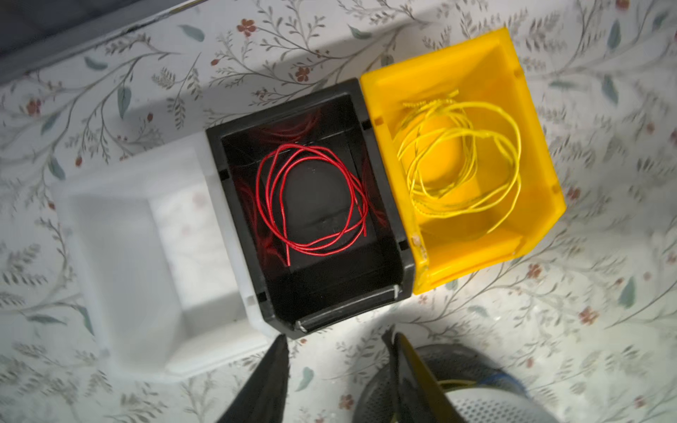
What sign is the white bin at (146, 221)'s horizontal offset from centre if leftward counts as positive, positive or negative?
(A) positive
(B) negative
A
Nudging the grey perforated spool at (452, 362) sideways with fingers on its right side in the camera's view: toward the gripper or away from the gripper?
(A) away from the gripper
(B) toward the gripper
B
If the grey perforated spool gets towed away from the middle of the image, which side goes last, left or right?
(A) left
(B) right
A
